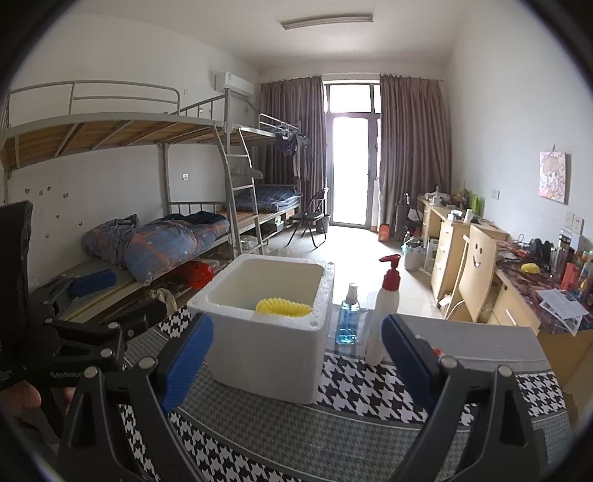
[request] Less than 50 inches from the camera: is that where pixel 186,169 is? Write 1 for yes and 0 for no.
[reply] 0
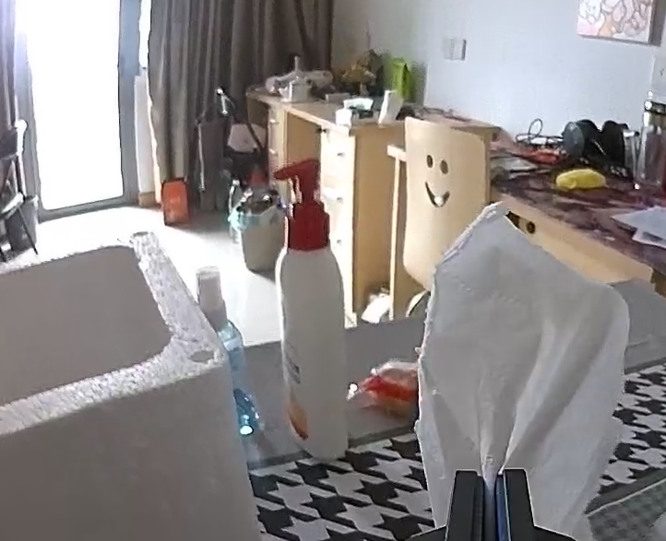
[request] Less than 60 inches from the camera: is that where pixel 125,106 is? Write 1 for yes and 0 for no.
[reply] 0
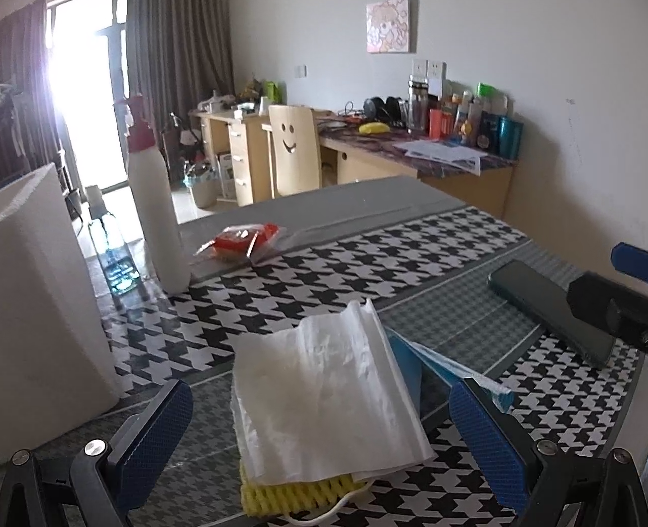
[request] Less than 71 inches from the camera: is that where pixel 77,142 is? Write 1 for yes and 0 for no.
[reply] 0
